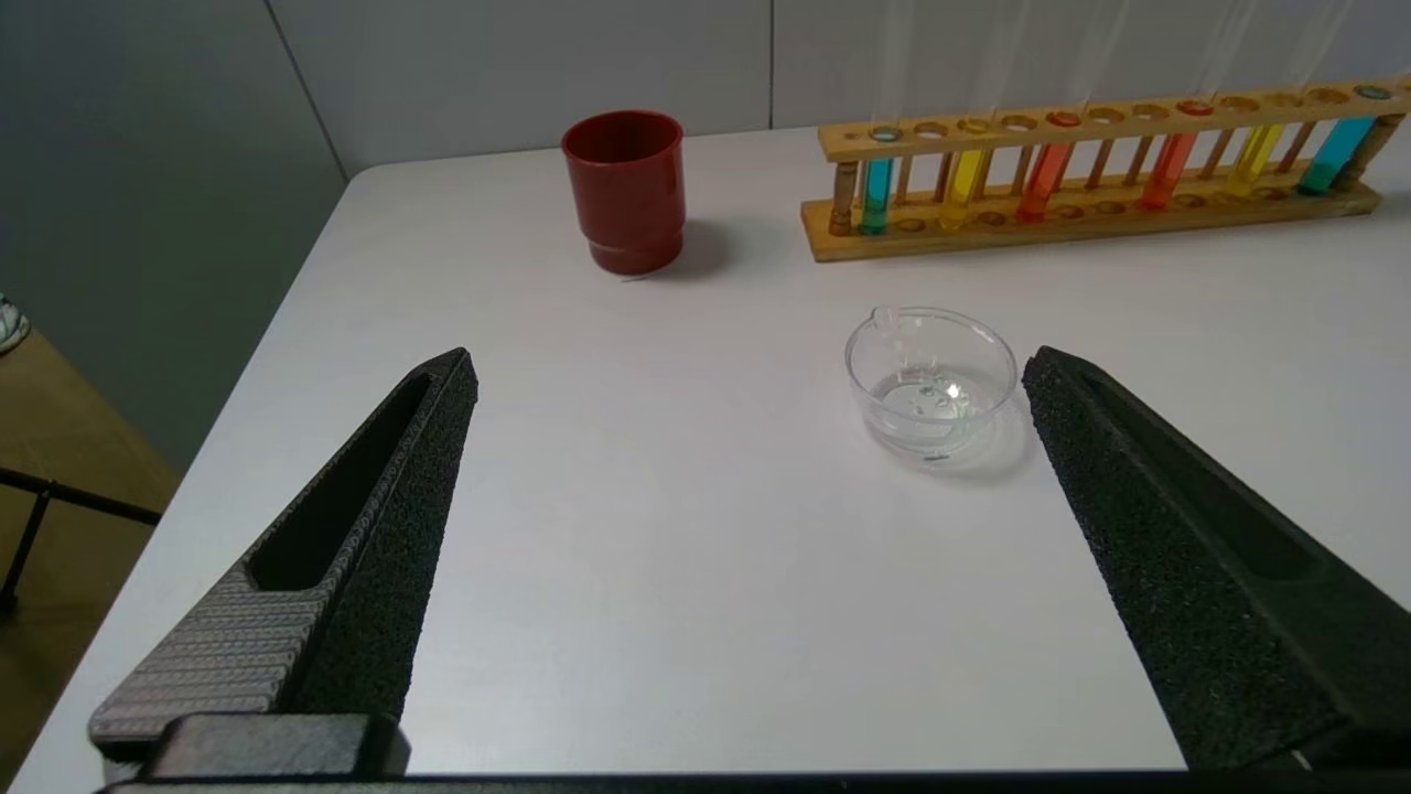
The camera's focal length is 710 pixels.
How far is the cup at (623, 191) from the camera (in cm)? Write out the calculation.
Physical size ≈ 11.6 cm
Opposite edges: (621, 110), (627, 274)
Size in the image = √((627 - 621)² + (274 - 110)²) = 164 px
Distance = focal length × physical size / size in the image = 710 × 11.6 / 164 = 50.2 cm
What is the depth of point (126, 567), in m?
1.31
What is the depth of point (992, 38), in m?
0.62
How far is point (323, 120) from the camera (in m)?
0.64
